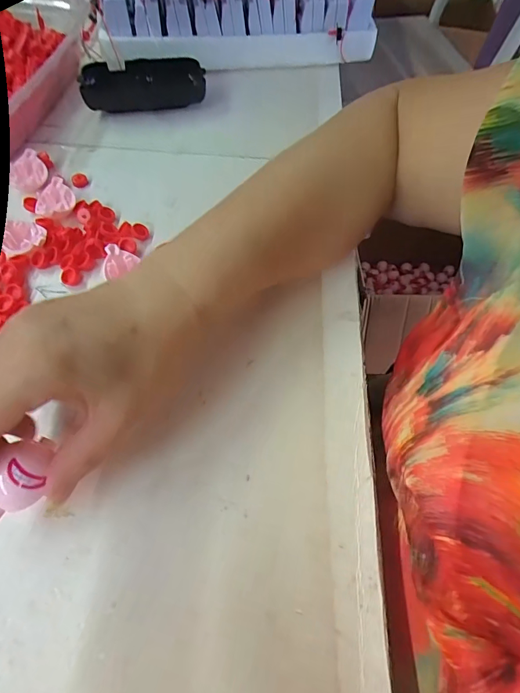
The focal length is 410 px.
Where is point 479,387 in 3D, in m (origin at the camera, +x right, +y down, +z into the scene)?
(0.106, 0.020, 0.199)

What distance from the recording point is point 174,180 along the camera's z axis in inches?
14.10

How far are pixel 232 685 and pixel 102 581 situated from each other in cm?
7.6

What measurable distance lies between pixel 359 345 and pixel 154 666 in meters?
0.21

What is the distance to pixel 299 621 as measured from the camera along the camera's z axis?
7.73 inches

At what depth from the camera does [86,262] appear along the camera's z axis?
0.29 m

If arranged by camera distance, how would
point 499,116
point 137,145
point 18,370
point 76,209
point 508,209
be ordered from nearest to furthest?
1. point 18,370
2. point 499,116
3. point 508,209
4. point 76,209
5. point 137,145

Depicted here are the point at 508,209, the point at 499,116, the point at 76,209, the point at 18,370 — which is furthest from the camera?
the point at 76,209

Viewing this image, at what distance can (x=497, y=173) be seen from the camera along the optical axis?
0.21 metres

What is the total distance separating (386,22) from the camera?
118.1 centimetres

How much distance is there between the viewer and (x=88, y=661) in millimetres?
185

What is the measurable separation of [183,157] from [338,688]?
1.262 ft

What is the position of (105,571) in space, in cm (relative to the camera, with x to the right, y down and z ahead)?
(-7.6, 11.1, 20.2)

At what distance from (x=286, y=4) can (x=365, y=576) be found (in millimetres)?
488

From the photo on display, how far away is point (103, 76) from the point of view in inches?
15.03

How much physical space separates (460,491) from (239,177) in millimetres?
300

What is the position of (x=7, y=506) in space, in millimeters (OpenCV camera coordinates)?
(-119, 75, 194)

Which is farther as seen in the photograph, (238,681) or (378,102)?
(378,102)

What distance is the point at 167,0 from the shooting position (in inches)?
14.81

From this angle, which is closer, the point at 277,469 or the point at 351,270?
the point at 277,469

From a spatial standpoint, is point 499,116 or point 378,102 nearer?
point 499,116

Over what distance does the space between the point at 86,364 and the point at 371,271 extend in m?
1.15

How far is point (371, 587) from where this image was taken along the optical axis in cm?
20.7
